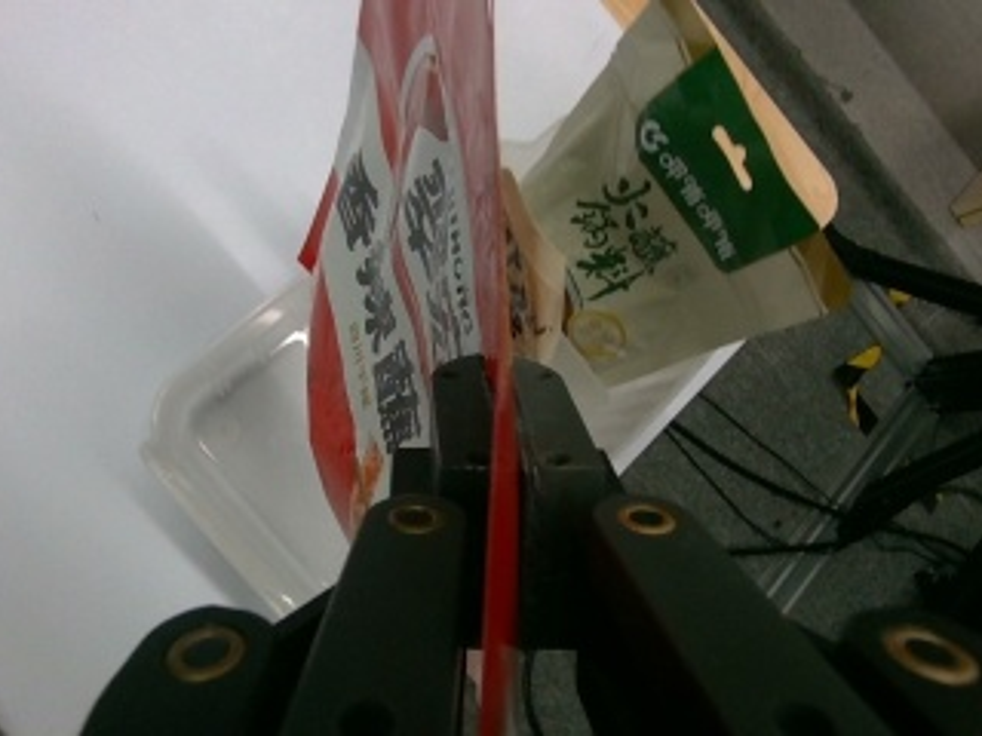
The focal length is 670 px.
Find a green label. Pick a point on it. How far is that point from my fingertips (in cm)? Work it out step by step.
Where the fingertips would meet: pixel (484, 406), depth ~ 11.2 cm
Green label: pixel (747, 222), depth ~ 24.2 cm
Ahead = object depth - fingertip depth = 24.2 - 11.2 = 13.0 cm
Right of the fingertips ~ 10.6 cm
Down from the fingertips ~ -5.9 cm
Straight-line distance = sqrt(ahead**2 + right**2 + down**2) = sqrt(13.0**2 + 10.6**2 + (-5.9)**2) = 17.8 cm
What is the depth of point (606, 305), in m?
0.31
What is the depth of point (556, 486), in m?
0.08
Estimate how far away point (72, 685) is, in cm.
28.5
